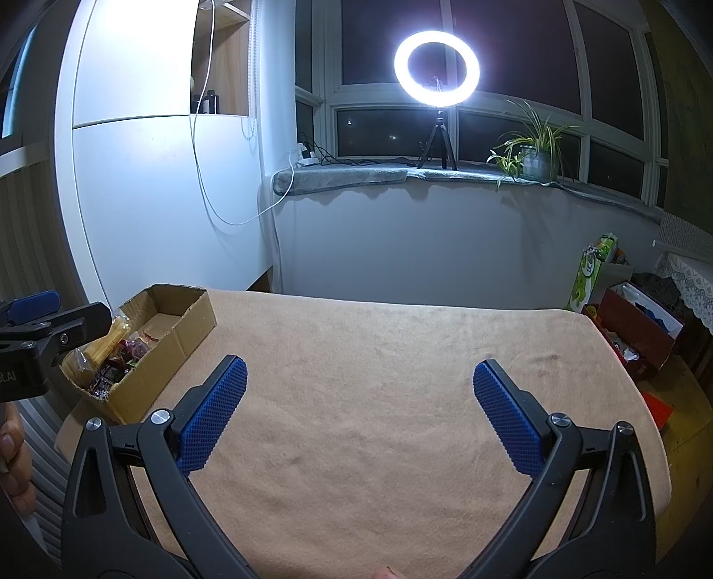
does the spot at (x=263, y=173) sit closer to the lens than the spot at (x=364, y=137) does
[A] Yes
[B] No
A
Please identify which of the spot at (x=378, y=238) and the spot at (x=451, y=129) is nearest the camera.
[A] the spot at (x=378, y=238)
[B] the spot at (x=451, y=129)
A
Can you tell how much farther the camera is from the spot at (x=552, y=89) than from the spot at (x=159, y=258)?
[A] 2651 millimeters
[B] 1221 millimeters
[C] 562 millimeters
C
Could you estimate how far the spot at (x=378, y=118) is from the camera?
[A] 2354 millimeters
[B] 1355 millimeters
B
